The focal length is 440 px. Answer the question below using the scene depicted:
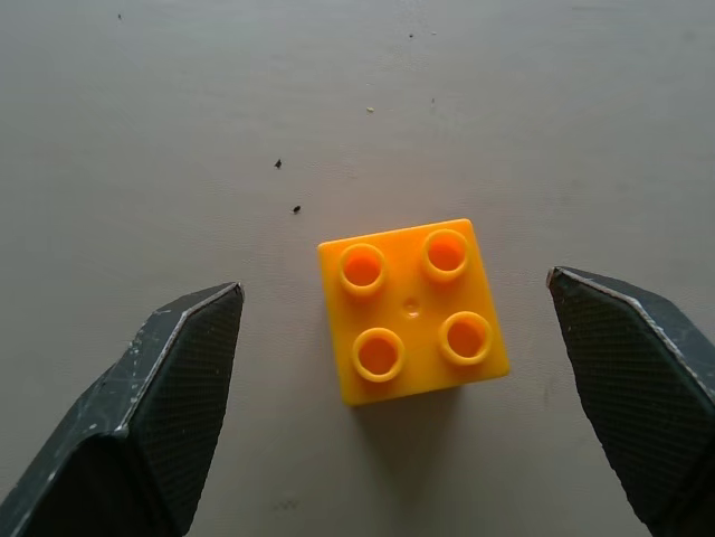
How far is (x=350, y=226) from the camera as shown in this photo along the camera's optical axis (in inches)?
5.13

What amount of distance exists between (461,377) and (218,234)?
81mm

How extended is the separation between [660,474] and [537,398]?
4.3 cm

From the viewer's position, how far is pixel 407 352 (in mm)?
93

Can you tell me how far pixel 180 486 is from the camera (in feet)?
0.220

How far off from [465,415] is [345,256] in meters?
0.052

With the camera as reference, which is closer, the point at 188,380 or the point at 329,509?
the point at 188,380

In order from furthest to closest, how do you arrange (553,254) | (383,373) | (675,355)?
(553,254) → (383,373) → (675,355)

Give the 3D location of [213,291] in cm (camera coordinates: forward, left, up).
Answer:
(9.1, 3.0, -0.4)

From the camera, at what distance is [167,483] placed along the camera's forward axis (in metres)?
0.063

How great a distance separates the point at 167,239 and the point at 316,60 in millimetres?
78

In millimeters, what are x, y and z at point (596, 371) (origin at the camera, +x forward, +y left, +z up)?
(82, -45, -19)

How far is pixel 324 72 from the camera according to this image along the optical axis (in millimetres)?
147

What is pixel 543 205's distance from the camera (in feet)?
0.428

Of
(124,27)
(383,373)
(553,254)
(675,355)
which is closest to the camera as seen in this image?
(675,355)

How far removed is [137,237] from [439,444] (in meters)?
0.103

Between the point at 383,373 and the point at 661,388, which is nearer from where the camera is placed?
the point at 661,388

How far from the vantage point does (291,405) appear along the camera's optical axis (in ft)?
0.363

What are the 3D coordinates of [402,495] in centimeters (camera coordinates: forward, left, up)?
(10.9, -1.1, -5.6)

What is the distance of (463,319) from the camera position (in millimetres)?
93

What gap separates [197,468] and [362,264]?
5.1 centimetres

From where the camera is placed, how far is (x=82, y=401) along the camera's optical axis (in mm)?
61

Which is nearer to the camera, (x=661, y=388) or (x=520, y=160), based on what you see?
(x=661, y=388)
